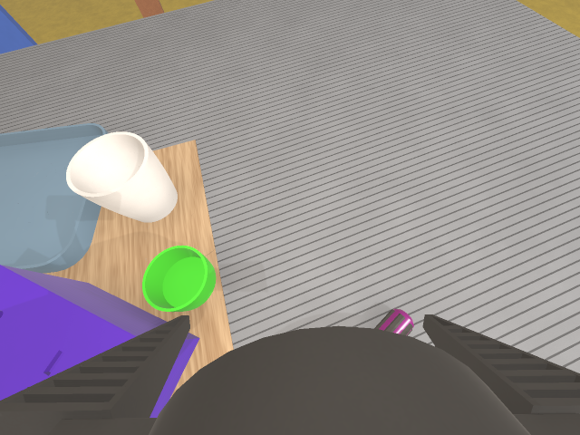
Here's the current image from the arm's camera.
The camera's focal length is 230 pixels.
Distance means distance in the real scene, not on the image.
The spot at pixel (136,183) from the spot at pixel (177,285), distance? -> 10cm
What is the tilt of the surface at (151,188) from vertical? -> 5 deg
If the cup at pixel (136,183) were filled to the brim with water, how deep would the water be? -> 7cm
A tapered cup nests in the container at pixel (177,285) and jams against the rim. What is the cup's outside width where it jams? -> 5cm
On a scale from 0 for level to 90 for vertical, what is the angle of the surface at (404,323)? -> 7 deg
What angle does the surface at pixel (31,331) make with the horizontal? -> 0 deg
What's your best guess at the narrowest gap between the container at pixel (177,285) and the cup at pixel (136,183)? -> 5cm
